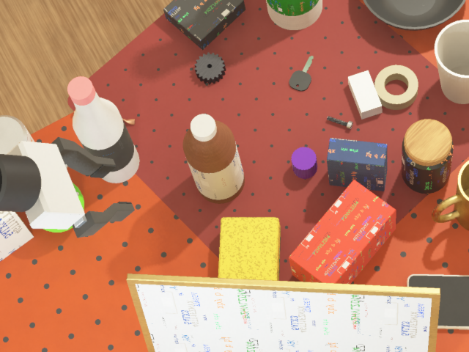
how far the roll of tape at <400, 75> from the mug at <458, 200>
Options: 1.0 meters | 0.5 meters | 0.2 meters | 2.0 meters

0.2 meters

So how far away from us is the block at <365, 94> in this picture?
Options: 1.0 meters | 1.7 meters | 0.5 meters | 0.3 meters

1.7 meters

